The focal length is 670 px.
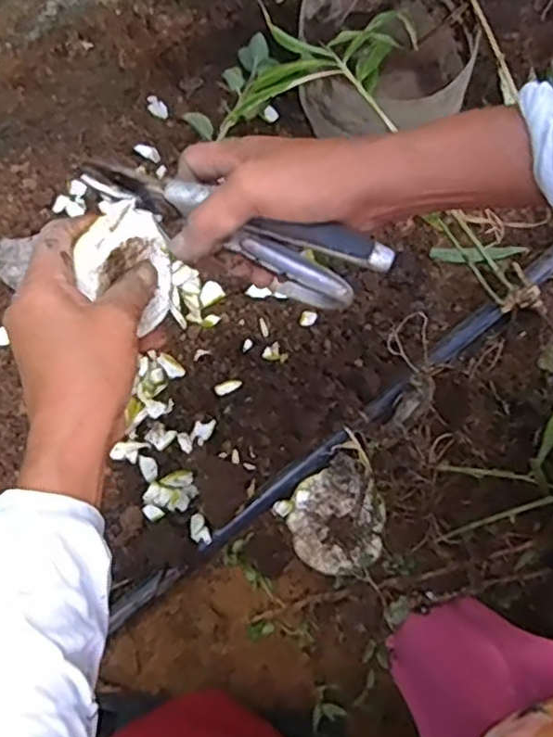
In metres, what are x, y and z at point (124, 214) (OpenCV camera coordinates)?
(-0.084, -0.085, 0.365)

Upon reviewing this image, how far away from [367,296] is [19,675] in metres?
0.49

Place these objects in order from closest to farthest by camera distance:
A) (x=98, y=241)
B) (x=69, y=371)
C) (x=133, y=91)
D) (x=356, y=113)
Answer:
(x=69, y=371)
(x=98, y=241)
(x=356, y=113)
(x=133, y=91)

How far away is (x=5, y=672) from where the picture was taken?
0.26m

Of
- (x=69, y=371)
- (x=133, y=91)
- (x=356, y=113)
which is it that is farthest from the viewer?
(x=133, y=91)

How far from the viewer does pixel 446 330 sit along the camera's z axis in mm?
663

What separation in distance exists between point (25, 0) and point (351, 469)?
50.5 cm

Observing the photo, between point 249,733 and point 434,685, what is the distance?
0.16 m

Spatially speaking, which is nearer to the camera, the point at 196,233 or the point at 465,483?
the point at 196,233

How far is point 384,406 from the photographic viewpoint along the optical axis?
641 mm

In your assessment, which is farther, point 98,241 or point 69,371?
point 98,241

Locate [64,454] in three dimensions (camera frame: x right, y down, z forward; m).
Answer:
(-0.096, 0.039, 0.302)

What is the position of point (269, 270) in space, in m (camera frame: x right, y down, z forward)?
(-0.004, -0.062, 0.418)

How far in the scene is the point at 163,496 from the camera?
63.3 centimetres

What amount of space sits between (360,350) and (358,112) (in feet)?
0.73

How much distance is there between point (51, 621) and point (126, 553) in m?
0.36

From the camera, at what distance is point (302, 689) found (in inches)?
25.60

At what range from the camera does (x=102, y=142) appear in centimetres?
70.9

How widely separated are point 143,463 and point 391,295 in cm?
29.8

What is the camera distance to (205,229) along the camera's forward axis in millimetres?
358

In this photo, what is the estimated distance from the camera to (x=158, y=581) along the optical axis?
619 mm

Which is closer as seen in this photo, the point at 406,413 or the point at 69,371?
the point at 69,371

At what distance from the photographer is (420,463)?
0.63 m
